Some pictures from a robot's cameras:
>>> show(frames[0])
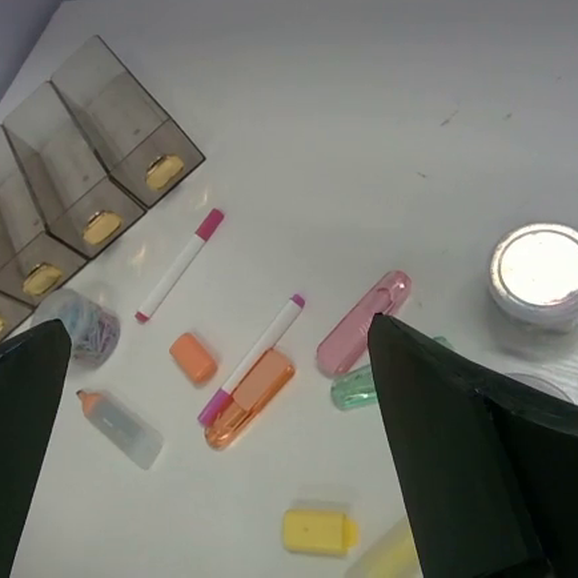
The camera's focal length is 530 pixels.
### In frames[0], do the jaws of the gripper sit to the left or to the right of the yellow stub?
Right

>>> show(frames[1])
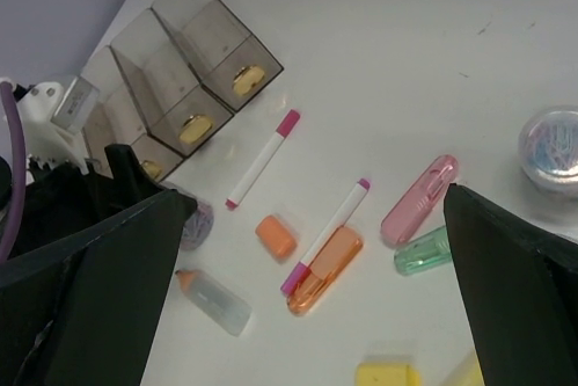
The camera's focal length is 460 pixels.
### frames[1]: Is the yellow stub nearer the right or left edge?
Right

